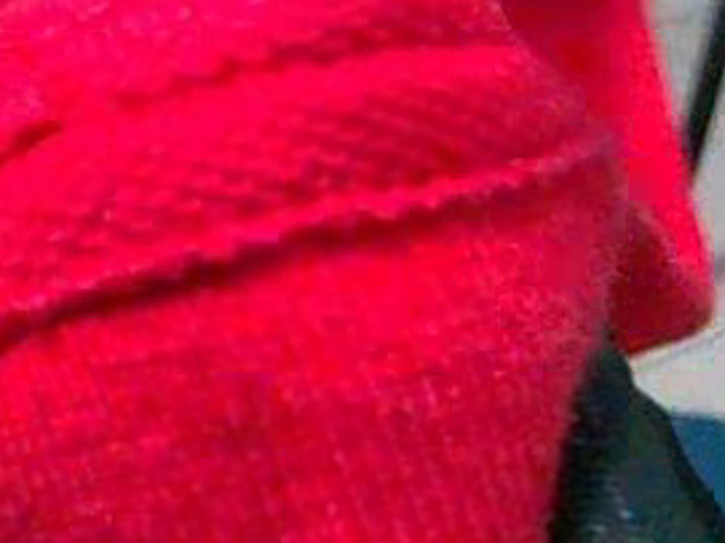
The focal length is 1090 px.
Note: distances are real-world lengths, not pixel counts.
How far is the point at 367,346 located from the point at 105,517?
15 millimetres

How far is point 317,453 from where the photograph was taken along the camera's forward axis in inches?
2.13

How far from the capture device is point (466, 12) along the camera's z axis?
0.201 feet

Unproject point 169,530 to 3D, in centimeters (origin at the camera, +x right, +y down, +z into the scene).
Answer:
(-1.0, 1.3, 5.4)

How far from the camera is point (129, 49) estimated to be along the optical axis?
0.055 metres

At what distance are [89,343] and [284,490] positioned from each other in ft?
0.039

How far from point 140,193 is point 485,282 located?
1.9 cm

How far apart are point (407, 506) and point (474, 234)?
0.014 metres

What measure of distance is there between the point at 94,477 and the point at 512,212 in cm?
2.6

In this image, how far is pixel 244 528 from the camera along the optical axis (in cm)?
5.4

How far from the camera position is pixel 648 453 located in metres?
0.068

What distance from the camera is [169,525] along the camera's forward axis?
0.054 metres

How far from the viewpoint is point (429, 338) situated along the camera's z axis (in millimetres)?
56

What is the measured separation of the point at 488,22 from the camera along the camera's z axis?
0.205 feet

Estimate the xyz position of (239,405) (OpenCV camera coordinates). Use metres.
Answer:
(-0.006, 0.006, 0.053)

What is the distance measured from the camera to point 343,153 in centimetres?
5.5

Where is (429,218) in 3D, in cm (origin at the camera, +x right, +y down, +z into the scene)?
(0.3, -0.3, 5.7)

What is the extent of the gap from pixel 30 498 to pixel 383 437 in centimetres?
1.8
